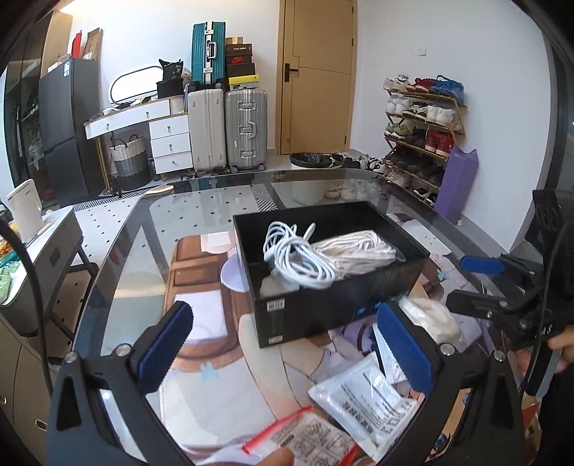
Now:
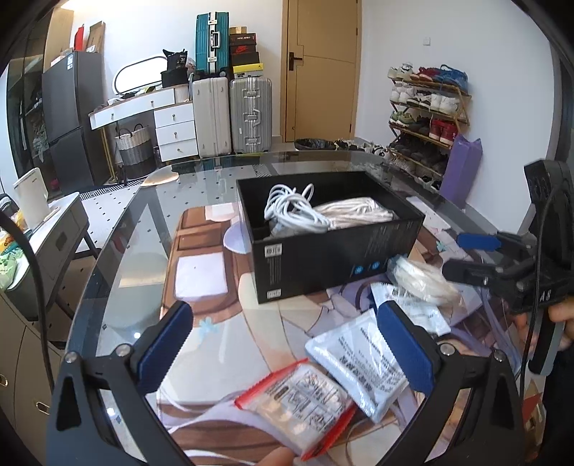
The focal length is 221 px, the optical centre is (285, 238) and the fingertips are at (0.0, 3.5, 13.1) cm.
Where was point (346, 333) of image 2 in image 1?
[348, 378]
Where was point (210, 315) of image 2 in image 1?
[210, 360]
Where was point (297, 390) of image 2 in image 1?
[302, 438]
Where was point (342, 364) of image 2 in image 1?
[345, 410]
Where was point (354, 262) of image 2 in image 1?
[357, 305]
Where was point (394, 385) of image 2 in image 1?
[394, 426]
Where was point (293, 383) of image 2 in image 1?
[298, 431]
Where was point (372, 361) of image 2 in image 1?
[373, 404]
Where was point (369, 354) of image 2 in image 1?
[371, 398]
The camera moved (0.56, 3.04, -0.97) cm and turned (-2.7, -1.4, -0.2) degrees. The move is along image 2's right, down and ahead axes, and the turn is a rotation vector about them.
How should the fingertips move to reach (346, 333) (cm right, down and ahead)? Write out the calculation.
In image 1: (348, 378)
Lens distortion: too large to triangulate
Estimated depth ≈ 15.9 cm
Right of the camera ≈ 4.8 cm
Down from the camera ≈ 7.5 cm
Offset = (right, down, depth) − fingertips = (4.8, 7.5, 15.9) − (0.0, 3.5, 13.1) = (4.8, 4.0, 2.8) cm
Between the fingers? no
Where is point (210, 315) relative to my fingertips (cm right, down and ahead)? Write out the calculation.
In image 1: (210, 360)
Lens distortion: too large to triangulate
Estimated depth ≈ 18.5 cm
Right of the camera ≈ -7.0 cm
Down from the camera ≈ 7.1 cm
Offset = (right, down, depth) − fingertips = (-7.0, 7.1, 18.5) − (0.0, 3.5, 13.1) = (-7.0, 3.6, 5.4) cm
Between the fingers? no
